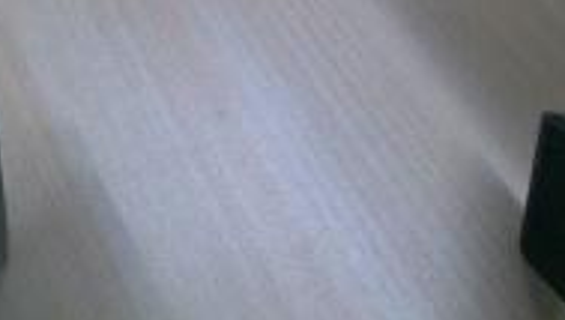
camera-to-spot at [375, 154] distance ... 11.2cm
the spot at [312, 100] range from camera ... 11.5cm
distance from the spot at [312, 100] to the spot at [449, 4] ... 3.5cm
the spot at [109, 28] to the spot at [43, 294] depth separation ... 2.1cm
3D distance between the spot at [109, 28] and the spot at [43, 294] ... 5.0cm
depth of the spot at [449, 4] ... 12.7cm
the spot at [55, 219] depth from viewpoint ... 10.1cm
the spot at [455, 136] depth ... 11.5cm
